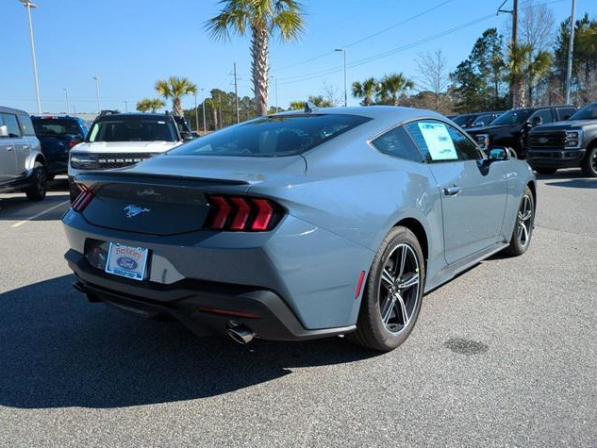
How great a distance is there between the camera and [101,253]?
294cm

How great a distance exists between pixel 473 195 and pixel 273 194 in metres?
2.30

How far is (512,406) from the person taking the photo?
260 centimetres

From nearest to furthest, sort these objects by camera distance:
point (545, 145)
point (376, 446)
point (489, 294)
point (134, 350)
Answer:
point (376, 446)
point (134, 350)
point (489, 294)
point (545, 145)

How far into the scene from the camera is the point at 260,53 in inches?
616

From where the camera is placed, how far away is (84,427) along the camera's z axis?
96.8 inches

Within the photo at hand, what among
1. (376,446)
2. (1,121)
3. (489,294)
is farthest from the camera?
(1,121)

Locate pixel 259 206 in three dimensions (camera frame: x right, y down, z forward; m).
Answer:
(-0.19, -0.09, 2.47)

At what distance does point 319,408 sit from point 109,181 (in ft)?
5.63

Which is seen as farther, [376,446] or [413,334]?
[413,334]

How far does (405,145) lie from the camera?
11.7 feet

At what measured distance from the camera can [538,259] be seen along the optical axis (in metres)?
5.43

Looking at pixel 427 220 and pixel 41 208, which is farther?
pixel 41 208

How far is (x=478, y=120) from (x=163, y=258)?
71.0 ft

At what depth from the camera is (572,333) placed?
3511 millimetres

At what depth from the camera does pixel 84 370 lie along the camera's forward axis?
10.0 ft

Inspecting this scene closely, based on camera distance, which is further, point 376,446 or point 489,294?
point 489,294

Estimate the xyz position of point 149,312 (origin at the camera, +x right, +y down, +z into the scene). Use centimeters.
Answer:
(-79, 47, 272)

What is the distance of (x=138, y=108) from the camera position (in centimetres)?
7103

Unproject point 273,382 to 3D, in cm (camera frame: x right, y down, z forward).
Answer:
(-14, 91, 293)

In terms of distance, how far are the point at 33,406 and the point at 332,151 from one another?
2131 mm

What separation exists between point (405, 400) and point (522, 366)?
0.86m

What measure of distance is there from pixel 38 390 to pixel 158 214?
1200mm
